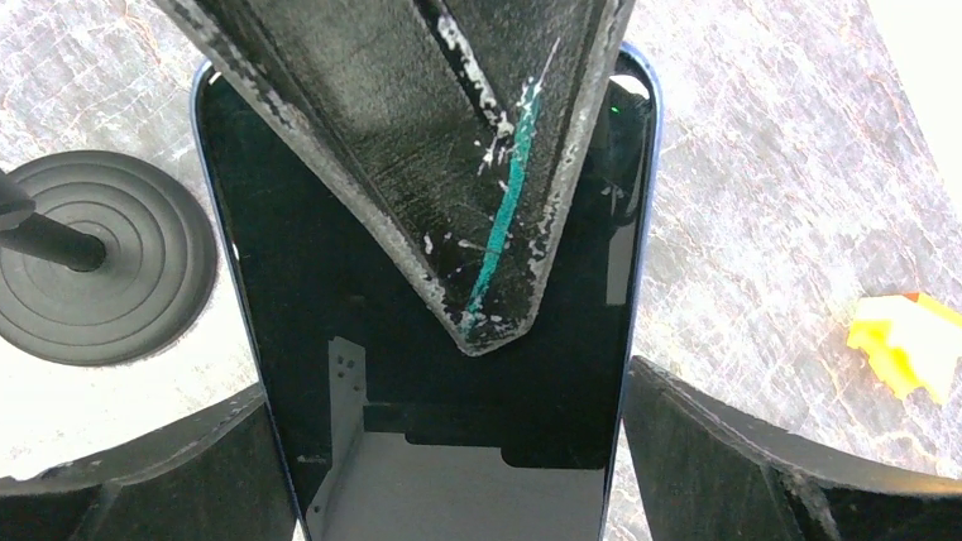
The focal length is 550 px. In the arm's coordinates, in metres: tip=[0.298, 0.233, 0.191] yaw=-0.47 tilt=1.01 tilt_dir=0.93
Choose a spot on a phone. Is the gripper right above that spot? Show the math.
Phone: pixel (446, 445)
Spot straight below the gripper: (470, 366)
Gap right in the picture ≈ -0.013 m
Gap up in the picture ≈ -0.016 m
Picture right, in the arm's axes = (cos(yaw), sin(yaw)) = (cos(-0.47), sin(-0.47)) = (0.892, -0.453)
Picture up, in the arm's axes = (-sin(yaw), cos(yaw)) = (0.453, 0.892)
Move = gap right · picture right + gap up · picture up = -0.013 · (0.892, -0.453) + (-0.016) · (0.453, 0.892) = (-0.019, -0.008) m
New position = tip + move = (0.298, 0.233) + (-0.019, -0.008) = (0.279, 0.225) m
Length of the move = √((-0.019)² + (-0.008)²) = 0.021 m
Lined up (within 0.02 m)? 0.021 ≥ 0.02, so no
